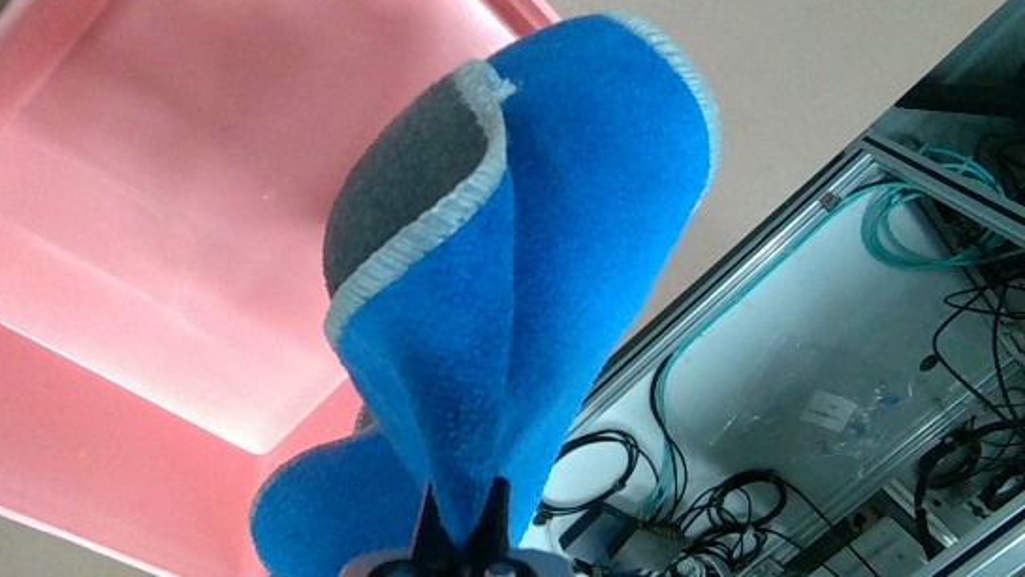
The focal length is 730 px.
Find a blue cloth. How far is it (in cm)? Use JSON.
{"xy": [482, 311], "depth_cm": 13.8}
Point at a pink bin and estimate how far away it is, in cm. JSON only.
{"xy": [130, 162], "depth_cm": 35.6}
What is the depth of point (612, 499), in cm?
154.1
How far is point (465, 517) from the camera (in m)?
0.13
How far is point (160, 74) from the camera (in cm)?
34.1
